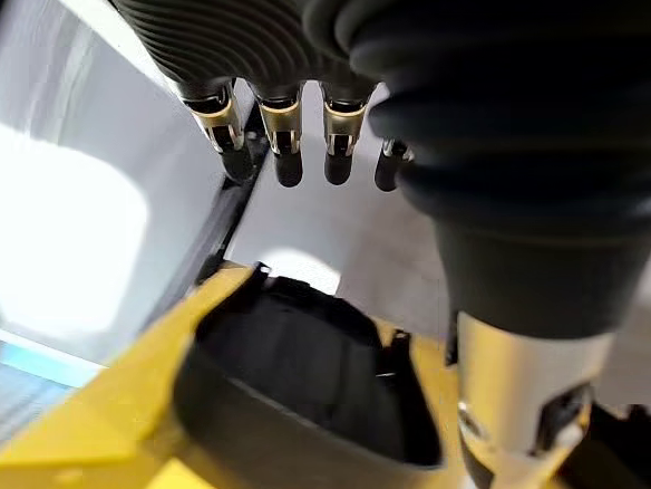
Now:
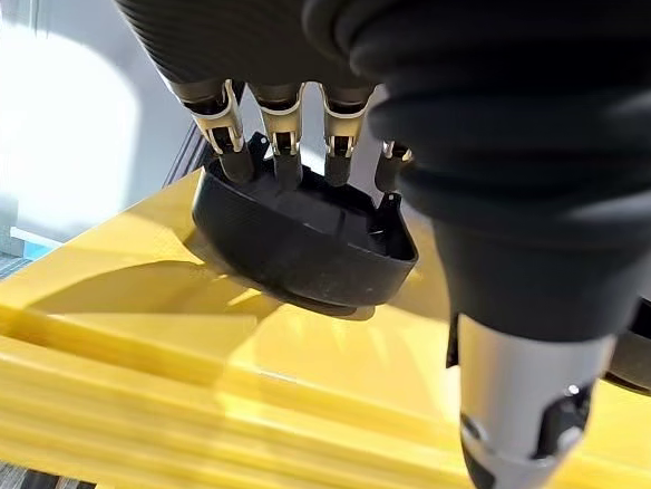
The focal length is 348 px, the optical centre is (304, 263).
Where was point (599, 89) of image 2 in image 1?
on the gripper
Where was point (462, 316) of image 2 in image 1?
on the gripper
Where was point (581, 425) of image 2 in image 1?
on the gripper
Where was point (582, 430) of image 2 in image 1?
on the gripper
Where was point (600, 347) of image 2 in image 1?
on the gripper
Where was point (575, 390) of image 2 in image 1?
on the gripper
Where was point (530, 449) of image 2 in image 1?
on the gripper
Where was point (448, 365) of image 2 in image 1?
on the gripper
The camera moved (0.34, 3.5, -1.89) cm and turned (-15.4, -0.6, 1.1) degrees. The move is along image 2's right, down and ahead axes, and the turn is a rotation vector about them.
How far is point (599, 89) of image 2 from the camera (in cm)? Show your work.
Match in image 1: it moves with the camera, so can't triangulate
Estimated depth ≈ 4.1 cm
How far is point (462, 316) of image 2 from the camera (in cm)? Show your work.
Match in image 1: it moves with the camera, so can't triangulate
Estimated depth ≈ 6.6 cm
